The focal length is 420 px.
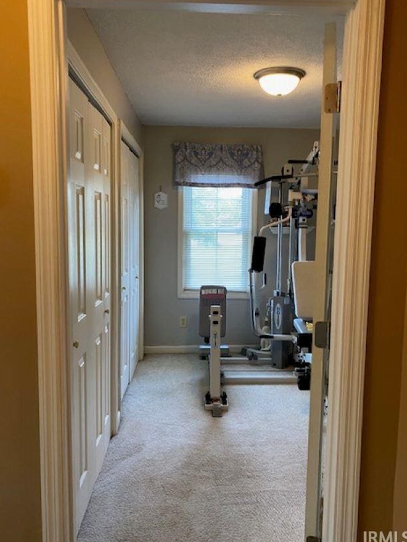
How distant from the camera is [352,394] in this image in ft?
4.25

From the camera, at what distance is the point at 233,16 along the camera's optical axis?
1962 millimetres

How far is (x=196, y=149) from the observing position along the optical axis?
4378 mm

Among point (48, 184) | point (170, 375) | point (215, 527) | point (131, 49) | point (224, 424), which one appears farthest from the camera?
point (170, 375)

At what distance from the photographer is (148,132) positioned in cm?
439

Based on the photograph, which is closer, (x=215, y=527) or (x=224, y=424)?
(x=215, y=527)

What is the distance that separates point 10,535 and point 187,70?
2579 mm

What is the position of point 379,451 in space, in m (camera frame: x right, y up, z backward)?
(0.56, -0.58, -1.34)

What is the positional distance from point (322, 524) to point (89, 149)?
6.08ft

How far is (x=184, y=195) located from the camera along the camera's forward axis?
14.8ft

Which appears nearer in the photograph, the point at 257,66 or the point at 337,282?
the point at 337,282

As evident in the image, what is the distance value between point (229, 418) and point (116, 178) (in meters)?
1.91

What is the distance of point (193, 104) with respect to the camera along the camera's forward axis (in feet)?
11.6

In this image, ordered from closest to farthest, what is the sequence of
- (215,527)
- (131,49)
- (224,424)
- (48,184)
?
(48,184)
(215,527)
(131,49)
(224,424)

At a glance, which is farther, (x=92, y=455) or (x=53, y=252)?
(x=92, y=455)

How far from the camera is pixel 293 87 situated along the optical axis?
281 centimetres

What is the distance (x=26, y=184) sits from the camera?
1.19m

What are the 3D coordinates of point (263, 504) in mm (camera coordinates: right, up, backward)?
(307, -1200, -2154)

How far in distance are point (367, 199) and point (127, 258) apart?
2.49m

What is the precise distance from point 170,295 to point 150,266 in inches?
15.1

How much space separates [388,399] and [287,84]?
85.6 inches

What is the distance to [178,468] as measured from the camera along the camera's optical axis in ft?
8.09

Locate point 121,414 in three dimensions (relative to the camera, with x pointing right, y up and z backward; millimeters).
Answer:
(-611, -1076, -3132)
